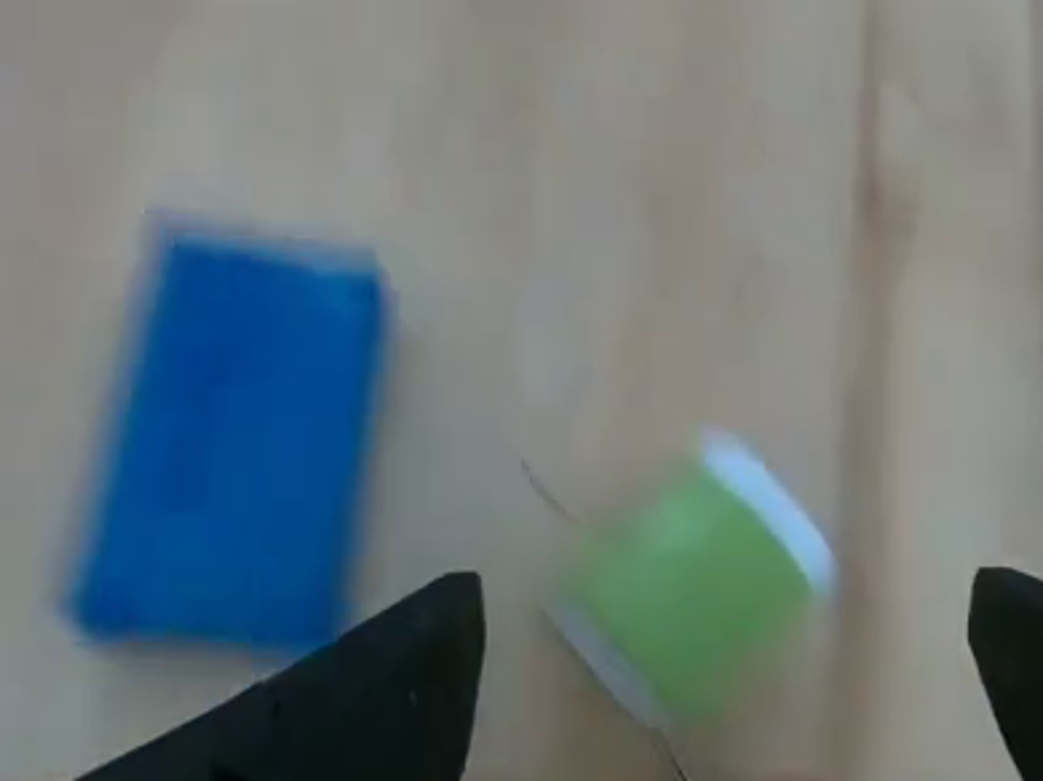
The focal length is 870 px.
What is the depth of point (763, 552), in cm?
12.7
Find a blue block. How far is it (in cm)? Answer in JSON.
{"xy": [223, 530], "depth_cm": 12.1}
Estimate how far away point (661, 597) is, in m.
0.122
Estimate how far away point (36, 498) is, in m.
0.131
